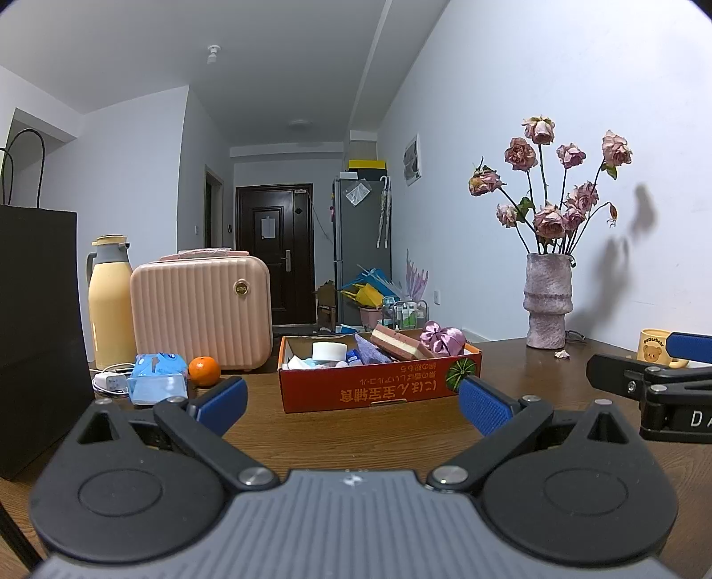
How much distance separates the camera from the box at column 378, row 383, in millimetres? Depth: 486 mm.
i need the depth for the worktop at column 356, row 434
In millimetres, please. 408 mm or so.
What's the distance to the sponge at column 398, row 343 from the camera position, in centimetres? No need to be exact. Somewhere near 51 cm.
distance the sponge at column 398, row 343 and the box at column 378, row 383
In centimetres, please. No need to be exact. Estimated: 7 cm.
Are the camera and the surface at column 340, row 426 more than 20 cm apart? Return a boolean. True
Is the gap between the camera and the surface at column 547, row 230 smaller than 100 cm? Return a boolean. True
